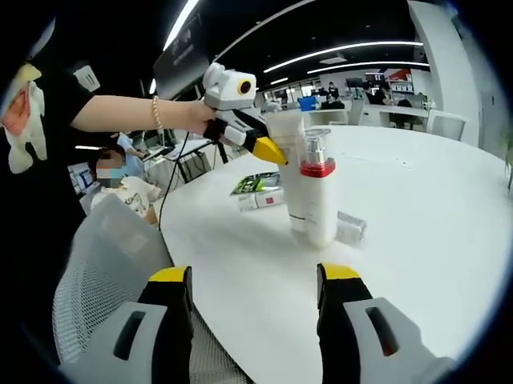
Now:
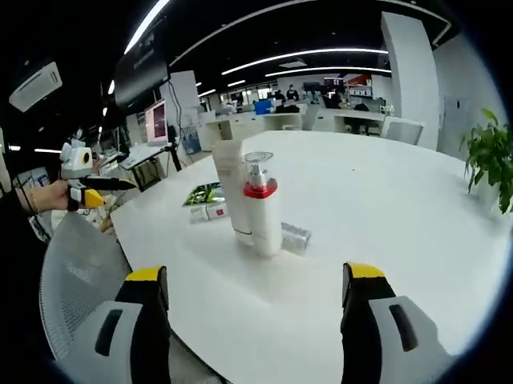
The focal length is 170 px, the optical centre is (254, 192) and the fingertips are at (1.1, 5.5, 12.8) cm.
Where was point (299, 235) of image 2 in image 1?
[354, 224]
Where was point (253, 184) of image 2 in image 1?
[310, 162]
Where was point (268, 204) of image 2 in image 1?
[325, 185]
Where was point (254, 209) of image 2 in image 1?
[311, 189]
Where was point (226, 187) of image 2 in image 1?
[283, 168]
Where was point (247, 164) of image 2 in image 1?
[305, 139]
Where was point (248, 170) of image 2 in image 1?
[305, 146]
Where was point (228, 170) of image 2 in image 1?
[287, 148]
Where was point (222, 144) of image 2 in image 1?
[280, 119]
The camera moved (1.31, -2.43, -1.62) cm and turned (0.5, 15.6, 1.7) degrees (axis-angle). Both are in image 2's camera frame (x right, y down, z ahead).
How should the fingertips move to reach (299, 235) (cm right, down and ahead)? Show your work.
Same point in image 1: (354, 224)
Lens distortion: too large to triangulate
Depth ≈ 26.7 cm
Right of the camera ≈ 7.4 cm
Down from the camera ≈ 7.1 cm
Offset = (right, down, depth) - fingertips = (7.4, 7.1, 26.7) - (1.1, 5.5, 12.8) = (6.3, 1.6, 13.9) cm
Between the fingers? no
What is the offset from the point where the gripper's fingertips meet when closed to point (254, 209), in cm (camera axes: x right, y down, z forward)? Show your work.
Same point in image 1: (311, 189)
Lens distortion: small
With the camera's turn undone = (311, 189) rotated by (-0.5, -15.6, -1.7) degrees = (263, 190)
Disparity in y = 190 - 209 = -19 px
Pixels from centre = 190 - 192 = -2 px
Depth = (focal length * move down - pixels from centre * move ahead) / disparity = (170 * (-2.43) - (-2) * (-1.62)) / (-19) = (-413.1 - 3.24) / (-19) = -416.34 / (-19) = 21.9 cm
Right of the camera = (x - centre x) * depth / focal length = (254 - 254) * 21.9 / 170 = 0.0 cm
Down from the camera = (y - centre y) * depth / focal length = (209 - 192) * 21.9 / 170 = 2.2 cm
Offset = (right, down, depth) - fingertips = (0.0, 2.2, 21.9) - (1.1, 5.5, 12.8) = (-1.1, -3.3, 9.1) cm
Between the fingers? no
